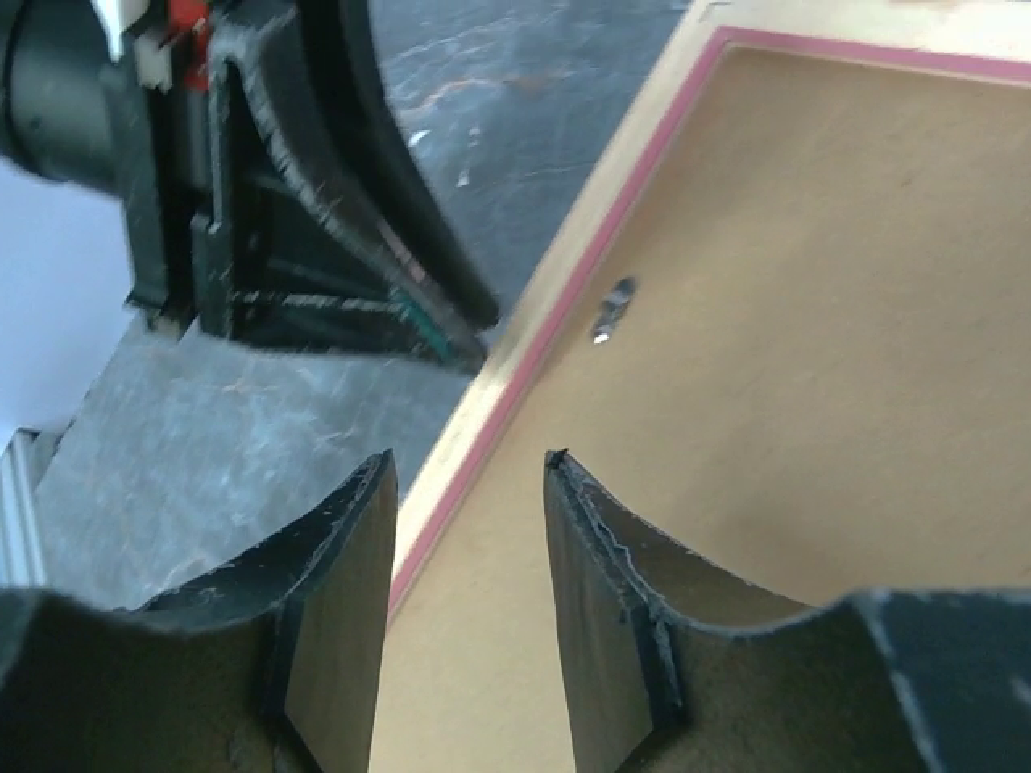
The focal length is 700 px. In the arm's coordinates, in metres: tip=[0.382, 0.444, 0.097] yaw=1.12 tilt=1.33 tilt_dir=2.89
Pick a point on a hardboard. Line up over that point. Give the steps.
Hardboard: pixel (862, 403)
Where the gripper would land: (630, 521)
Error right in the image ≈ 0.068 m
Error up in the image ≈ 0.022 m
Image right, in the arm's axes = (cos(yaw), sin(yaw)) = (cos(1.12), sin(1.12)) = (0.436, 0.900)
Image up, in the arm's axes = (-sin(yaw), cos(yaw)) = (-0.900, 0.436)
Move = error right · image right + error up · image up = 0.068 · (0.436, 0.900) + 0.022 · (-0.900, 0.436) = (0.010, 0.071) m
New position = tip + move = (0.382, 0.444) + (0.010, 0.071) = (0.392, 0.515) m
Distance to move = √(0.010² + 0.071²) = 0.072 m
Lined up before moving (within 0.02 m)? 0.072 ≥ 0.02, so no
